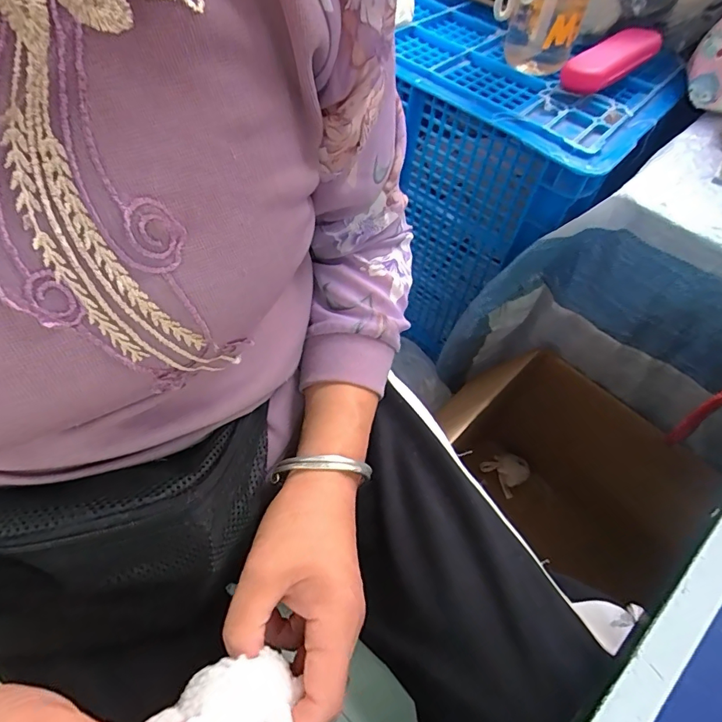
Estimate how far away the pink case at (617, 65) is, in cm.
49.7
